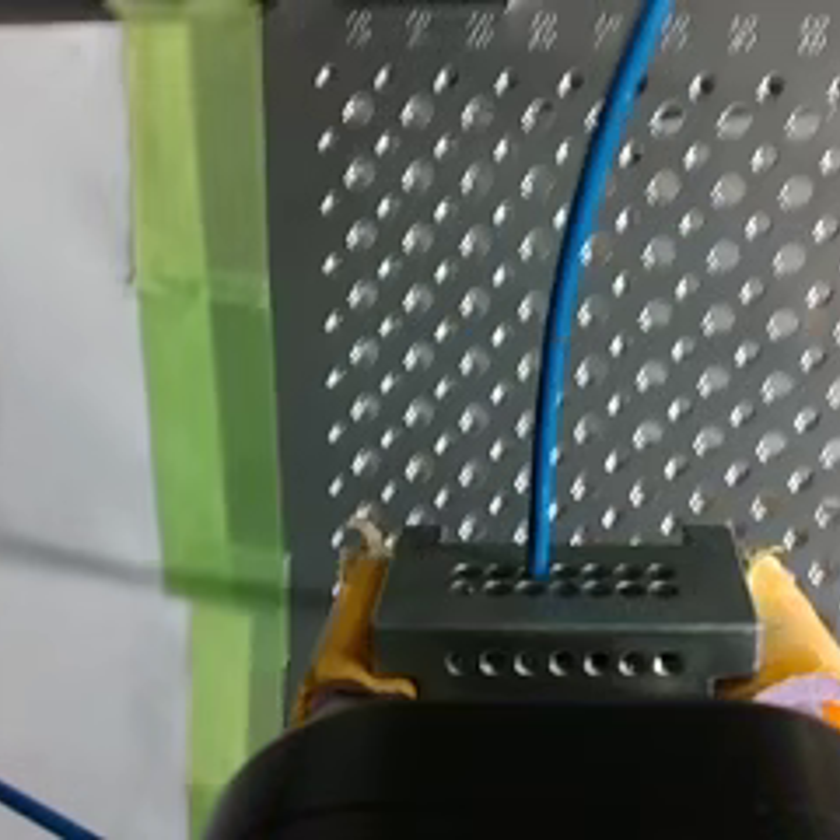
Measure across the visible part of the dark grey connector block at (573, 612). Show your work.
Physical size ≈ 4.2 cm
Opposite edges: (379, 612), (750, 612)
Size in pixels = 750 - 379 = 371 px
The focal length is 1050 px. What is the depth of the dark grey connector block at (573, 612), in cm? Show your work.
Depth = focal length · physical size / size in pixels = 1050 · 4.2 / 371 = 11.9 cm
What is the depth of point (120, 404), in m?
0.39
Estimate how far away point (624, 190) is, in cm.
32.6
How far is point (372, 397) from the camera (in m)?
0.36
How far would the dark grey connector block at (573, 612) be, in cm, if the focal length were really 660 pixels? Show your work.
Depth = focal length · physical size / size in pixels = 660 · 4.2 / 371 = 7.5 cm
